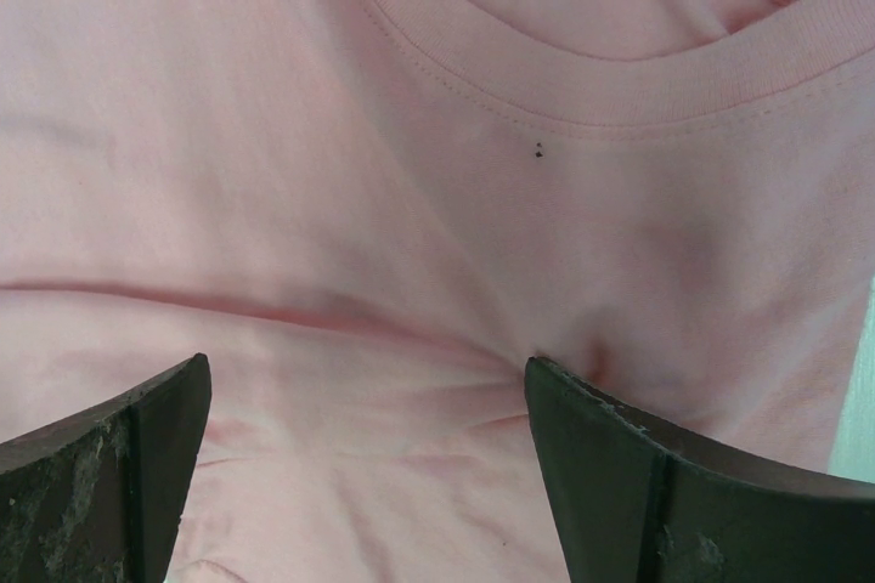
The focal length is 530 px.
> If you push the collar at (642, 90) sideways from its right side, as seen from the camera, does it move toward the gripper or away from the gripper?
toward the gripper
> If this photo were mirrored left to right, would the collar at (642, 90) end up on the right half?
no
